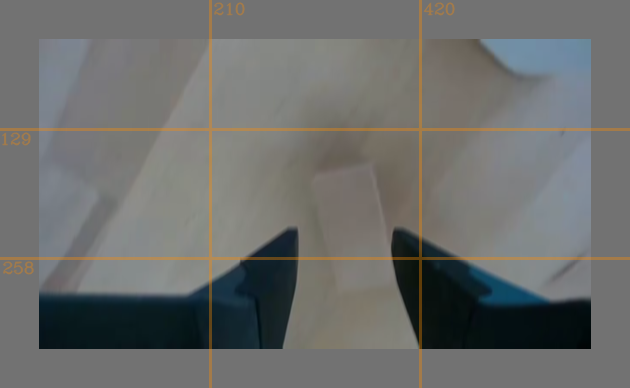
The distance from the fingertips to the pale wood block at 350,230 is 0.037 m.
